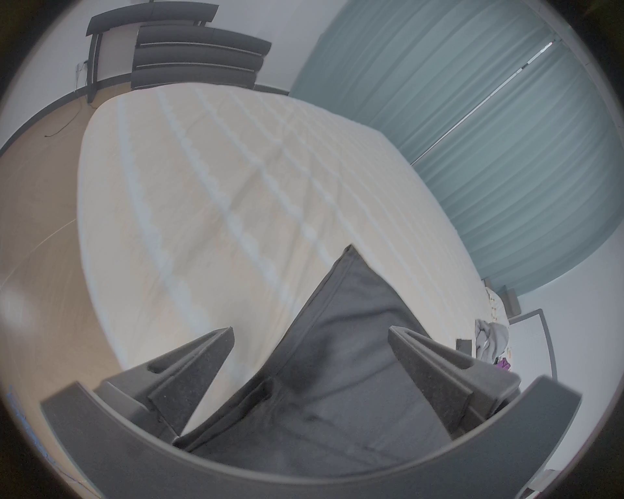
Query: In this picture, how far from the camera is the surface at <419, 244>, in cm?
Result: about 40.0 cm
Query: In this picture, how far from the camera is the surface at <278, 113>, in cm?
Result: about 33.2 cm
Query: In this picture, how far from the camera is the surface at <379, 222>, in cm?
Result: about 32.4 cm
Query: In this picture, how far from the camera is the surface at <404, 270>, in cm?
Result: about 30.1 cm
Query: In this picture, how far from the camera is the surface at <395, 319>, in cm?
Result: about 21.7 cm
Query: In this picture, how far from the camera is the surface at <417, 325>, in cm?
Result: about 23.5 cm
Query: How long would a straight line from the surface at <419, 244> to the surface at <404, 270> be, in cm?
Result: about 15.5 cm
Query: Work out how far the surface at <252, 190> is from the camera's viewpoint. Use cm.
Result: about 19.3 cm
